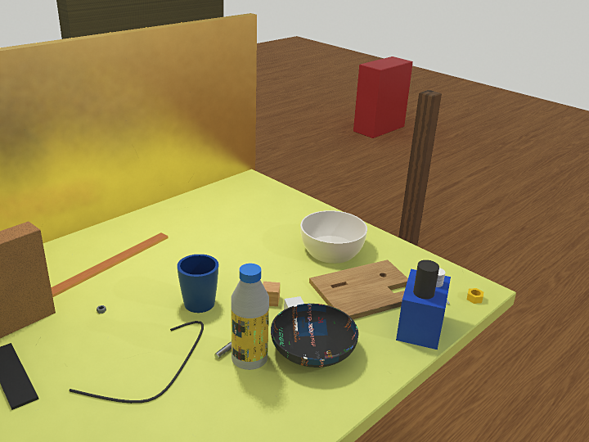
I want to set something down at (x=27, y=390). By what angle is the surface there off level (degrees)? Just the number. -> 0
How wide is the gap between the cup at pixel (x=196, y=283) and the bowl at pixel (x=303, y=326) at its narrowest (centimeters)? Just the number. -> 11.8
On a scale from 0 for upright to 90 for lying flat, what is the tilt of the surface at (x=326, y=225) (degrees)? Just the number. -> 19
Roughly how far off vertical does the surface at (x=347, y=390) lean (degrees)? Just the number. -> 90
